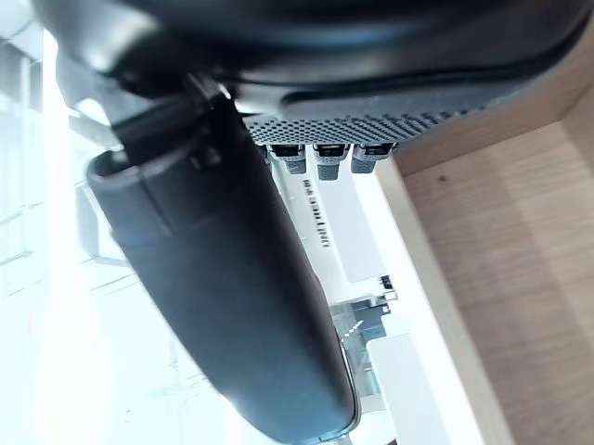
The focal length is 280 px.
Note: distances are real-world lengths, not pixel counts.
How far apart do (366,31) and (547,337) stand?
1.393 ft

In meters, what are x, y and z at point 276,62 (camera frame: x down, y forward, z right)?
(-0.026, 0.045, -0.004)

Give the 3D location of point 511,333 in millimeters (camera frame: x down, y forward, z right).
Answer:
(127, 330, 246)

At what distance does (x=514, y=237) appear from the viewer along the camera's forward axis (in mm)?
351

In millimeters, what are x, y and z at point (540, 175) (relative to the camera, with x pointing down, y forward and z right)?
(-62, 348, 295)

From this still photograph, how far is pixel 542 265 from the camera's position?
34.2 cm

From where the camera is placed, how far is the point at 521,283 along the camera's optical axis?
342mm

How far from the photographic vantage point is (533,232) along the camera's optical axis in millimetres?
347

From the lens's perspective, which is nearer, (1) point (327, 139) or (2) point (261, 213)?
(2) point (261, 213)

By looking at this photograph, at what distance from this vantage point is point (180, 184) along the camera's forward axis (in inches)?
1.88

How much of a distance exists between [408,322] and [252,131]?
0.623 ft

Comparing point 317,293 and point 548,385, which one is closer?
point 317,293

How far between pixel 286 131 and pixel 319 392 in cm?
7.2

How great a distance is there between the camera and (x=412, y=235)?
0.20 m

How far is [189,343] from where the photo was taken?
0.07 metres

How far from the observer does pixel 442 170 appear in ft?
1.24

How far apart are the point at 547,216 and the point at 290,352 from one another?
1.353ft

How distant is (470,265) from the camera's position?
353mm

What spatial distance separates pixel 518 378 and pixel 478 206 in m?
0.20

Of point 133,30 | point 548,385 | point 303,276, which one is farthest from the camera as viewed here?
point 548,385

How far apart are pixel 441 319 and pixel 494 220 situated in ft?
0.80

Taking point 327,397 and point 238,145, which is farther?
point 327,397

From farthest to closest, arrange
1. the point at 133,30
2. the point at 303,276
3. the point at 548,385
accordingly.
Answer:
the point at 548,385, the point at 303,276, the point at 133,30
